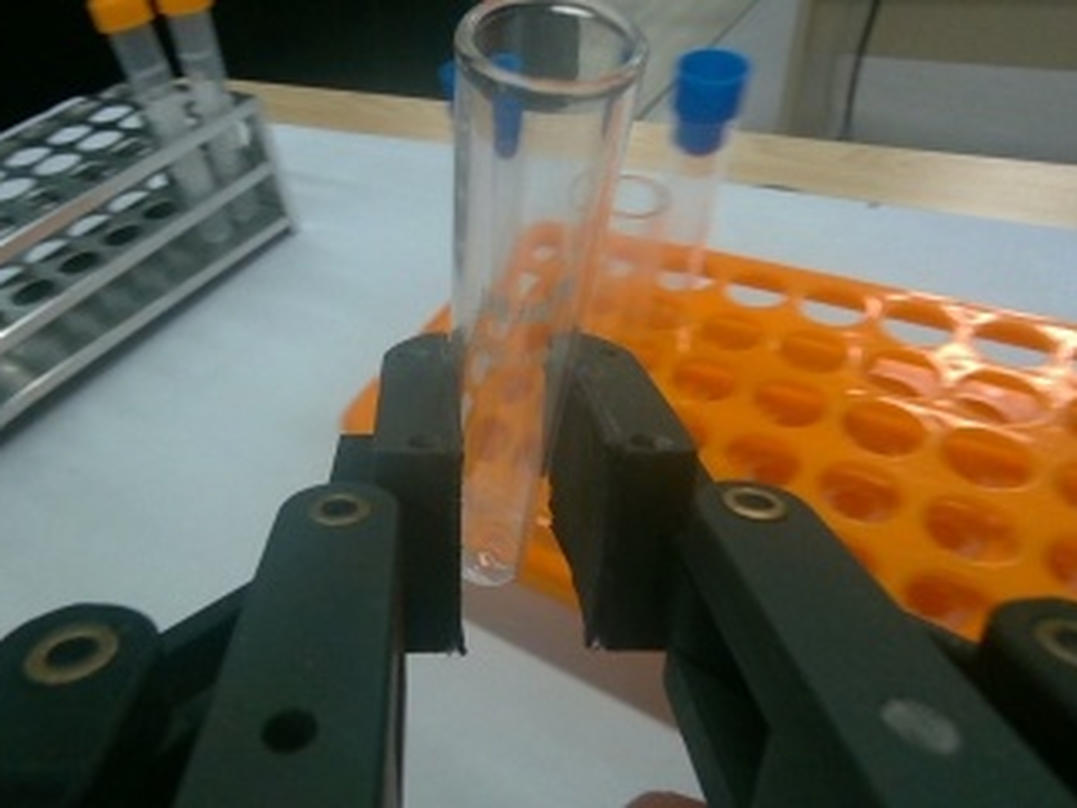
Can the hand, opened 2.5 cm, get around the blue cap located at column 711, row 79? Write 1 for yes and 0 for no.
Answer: 1
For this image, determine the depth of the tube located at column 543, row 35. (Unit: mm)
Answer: 68 mm, roughly.
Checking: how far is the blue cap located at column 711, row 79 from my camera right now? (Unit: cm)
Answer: The blue cap located at column 711, row 79 sits about 16 cm away.
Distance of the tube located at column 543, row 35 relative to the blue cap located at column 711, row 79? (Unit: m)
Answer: I'd say 0.11 m.
